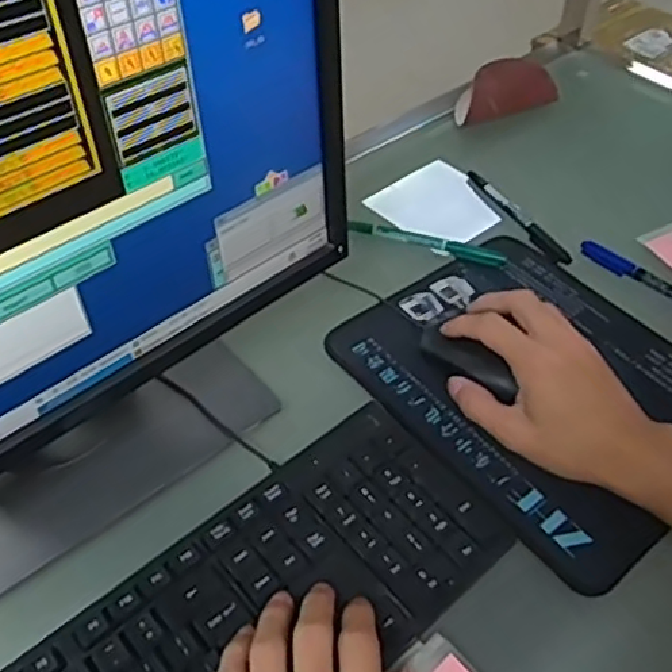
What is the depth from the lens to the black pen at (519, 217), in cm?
67.4
